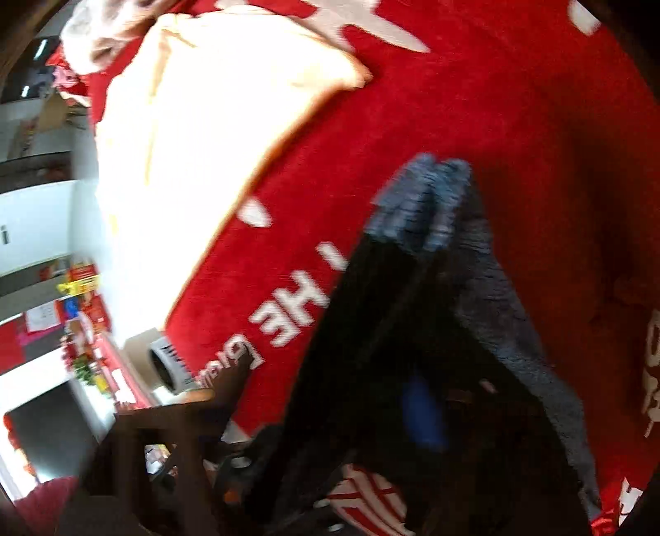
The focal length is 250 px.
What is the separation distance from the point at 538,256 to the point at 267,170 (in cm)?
19.9

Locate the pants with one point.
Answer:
(433, 351)

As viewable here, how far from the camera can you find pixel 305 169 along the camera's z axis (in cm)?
16.1

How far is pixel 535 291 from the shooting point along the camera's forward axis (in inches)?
5.15

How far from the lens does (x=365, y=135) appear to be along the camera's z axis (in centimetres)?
14.5

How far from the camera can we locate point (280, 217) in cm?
17.4

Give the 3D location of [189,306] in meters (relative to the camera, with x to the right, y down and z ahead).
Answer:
(-0.142, 0.027, 0.235)

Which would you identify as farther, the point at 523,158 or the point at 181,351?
the point at 181,351

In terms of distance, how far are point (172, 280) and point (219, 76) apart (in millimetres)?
212

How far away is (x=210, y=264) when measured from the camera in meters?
0.207

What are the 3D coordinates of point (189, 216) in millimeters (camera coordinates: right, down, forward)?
(-126, -59, 205)

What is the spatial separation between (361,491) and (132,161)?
1.671 feet

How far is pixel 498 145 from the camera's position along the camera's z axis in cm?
11.9

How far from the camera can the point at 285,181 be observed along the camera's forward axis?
0.167m

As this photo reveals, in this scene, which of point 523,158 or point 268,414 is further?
point 268,414

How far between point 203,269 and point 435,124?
21.9 cm

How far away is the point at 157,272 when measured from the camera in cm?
24.7
